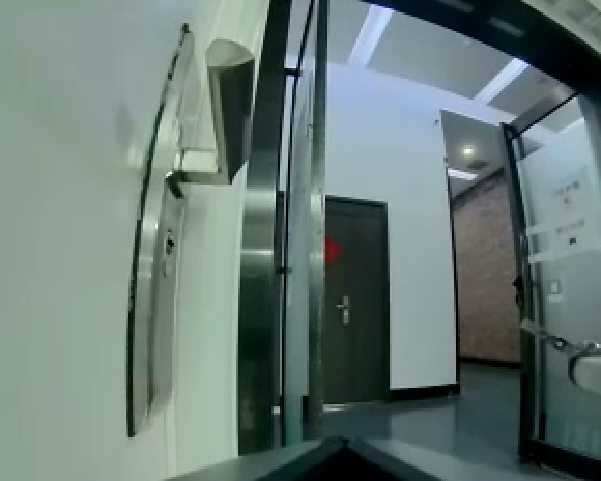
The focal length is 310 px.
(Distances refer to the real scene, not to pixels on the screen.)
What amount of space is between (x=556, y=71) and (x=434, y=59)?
8.725 ft

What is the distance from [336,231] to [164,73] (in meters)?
3.003

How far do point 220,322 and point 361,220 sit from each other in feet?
9.970

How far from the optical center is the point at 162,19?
8.05 inches

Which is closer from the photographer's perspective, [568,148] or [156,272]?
[156,272]

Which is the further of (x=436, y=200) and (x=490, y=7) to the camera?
(x=436, y=200)

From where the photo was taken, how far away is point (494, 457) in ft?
4.656

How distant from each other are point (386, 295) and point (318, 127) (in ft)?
8.731

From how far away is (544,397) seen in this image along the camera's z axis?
1299 millimetres

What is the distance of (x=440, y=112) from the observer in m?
3.793

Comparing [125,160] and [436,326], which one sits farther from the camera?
[436,326]

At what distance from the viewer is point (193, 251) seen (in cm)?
30.8

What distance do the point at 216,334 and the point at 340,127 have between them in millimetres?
3488

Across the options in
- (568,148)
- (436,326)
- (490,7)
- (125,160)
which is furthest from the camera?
(436,326)

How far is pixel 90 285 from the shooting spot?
0.145m

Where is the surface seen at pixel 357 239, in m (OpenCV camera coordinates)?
(0.588, -0.016, 3.216)

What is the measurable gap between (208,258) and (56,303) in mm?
211

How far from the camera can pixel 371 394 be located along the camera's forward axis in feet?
9.413

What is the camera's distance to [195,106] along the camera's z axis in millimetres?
300

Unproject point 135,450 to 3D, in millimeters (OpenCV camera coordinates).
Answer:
(-115, 137, 173)

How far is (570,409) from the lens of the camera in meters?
1.111

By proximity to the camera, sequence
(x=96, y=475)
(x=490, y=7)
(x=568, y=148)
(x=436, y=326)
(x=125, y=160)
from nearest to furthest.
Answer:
(x=96, y=475), (x=125, y=160), (x=490, y=7), (x=568, y=148), (x=436, y=326)

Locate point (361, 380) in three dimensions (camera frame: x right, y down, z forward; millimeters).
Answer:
(597, 1404, 2891)
